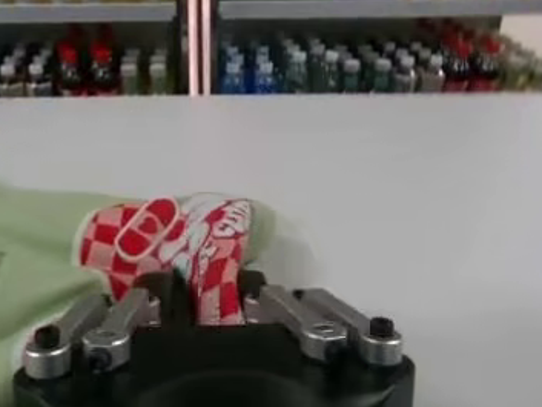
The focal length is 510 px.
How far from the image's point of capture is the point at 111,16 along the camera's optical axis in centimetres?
112.0

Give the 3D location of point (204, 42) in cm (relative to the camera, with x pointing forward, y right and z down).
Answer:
(112.2, -14.9, -35.9)

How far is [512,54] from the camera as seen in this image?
1.43 metres

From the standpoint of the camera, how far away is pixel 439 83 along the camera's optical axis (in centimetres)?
136.5

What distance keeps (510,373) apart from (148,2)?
112.6 centimetres

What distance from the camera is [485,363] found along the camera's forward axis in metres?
0.24

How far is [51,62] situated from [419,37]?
1024 millimetres

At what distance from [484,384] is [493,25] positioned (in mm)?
1624

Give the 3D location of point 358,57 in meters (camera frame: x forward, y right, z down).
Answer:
(1.420, 0.234, -0.398)

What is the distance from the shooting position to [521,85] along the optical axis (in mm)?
1432

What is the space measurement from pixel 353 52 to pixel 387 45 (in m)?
0.09

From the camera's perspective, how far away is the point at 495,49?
1413 mm

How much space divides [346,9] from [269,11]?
184 mm

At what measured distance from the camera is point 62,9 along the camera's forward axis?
42.89 inches

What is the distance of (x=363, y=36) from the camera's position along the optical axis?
4.960ft

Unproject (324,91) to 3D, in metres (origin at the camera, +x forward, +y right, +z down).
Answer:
(1.335, 0.135, -0.289)

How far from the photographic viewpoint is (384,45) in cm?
145.9
